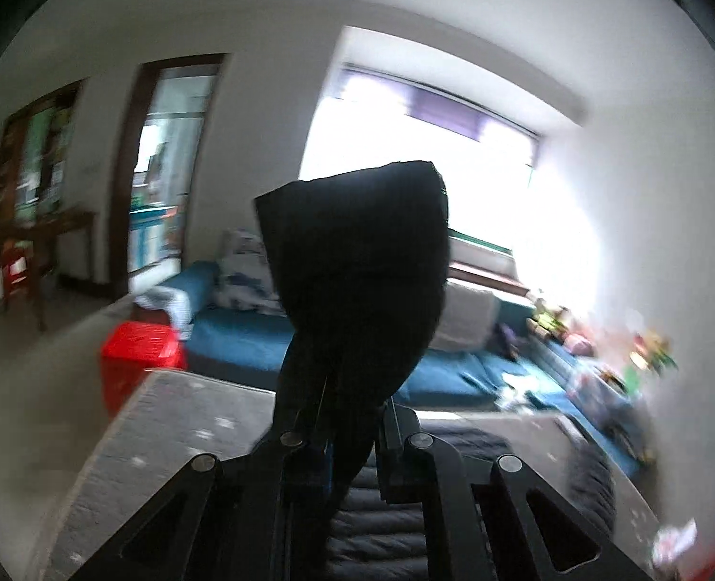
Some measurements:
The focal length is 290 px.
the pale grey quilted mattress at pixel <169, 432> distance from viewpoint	43 cm.
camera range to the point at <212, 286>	186 cm.
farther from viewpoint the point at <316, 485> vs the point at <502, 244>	The point at <502, 244>.
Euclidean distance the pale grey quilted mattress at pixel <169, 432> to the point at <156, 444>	4 cm.
